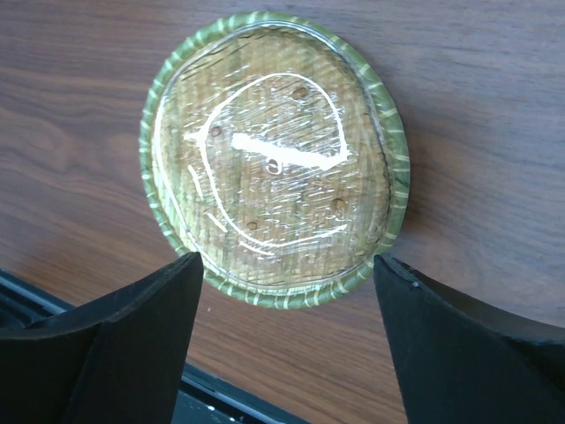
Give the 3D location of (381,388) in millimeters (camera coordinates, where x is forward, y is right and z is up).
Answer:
(249, 67, -123)

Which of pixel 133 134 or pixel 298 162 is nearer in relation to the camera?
pixel 298 162

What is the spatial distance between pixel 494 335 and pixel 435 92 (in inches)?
5.92

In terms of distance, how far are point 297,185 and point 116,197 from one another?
0.172m

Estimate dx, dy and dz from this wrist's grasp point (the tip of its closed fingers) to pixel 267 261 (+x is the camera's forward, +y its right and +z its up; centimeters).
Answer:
(8.4, -1.4, -1.2)

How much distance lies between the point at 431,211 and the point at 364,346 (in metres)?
0.108

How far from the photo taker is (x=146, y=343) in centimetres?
9.1

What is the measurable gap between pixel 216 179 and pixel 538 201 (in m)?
0.187

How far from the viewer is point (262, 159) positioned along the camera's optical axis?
0.217m

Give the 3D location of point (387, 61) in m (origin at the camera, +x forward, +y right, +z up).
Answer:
(0.183, 0.052, 0.083)

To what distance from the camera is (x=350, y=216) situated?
0.202 m

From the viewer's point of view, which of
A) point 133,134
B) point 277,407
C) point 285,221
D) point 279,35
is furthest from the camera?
point 277,407

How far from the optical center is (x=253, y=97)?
0.669ft

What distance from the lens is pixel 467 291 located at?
8.01 inches

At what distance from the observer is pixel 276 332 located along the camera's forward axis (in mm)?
271

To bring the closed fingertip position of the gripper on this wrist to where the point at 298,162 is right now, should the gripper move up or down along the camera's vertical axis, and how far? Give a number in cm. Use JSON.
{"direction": "up", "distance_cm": 5.1}

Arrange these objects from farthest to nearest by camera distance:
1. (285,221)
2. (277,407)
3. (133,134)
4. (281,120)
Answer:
(277,407) → (133,134) → (285,221) → (281,120)

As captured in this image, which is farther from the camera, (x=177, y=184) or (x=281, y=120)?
(x=177, y=184)

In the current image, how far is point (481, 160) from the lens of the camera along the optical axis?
18.0 centimetres

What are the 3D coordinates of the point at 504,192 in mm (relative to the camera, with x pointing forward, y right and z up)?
(181, 113, 13)

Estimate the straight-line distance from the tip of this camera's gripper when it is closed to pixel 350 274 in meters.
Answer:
0.069

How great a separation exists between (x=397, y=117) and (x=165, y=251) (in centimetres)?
21.3

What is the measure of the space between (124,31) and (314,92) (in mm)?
154

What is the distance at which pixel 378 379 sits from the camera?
247mm

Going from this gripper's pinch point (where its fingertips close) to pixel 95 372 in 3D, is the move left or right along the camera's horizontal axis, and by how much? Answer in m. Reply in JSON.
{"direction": "left", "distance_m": 0.037}

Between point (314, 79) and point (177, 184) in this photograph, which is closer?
point (314, 79)

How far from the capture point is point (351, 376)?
10.06 inches
